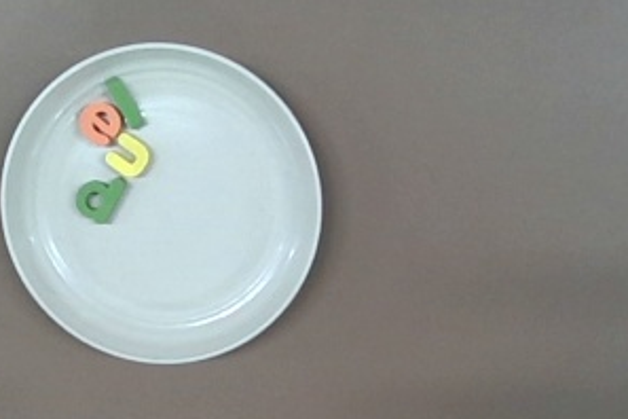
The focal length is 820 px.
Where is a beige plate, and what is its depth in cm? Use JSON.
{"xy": [214, 252], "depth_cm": 53.2}
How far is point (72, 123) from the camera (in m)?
0.511
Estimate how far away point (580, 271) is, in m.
0.528
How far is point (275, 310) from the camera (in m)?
0.525
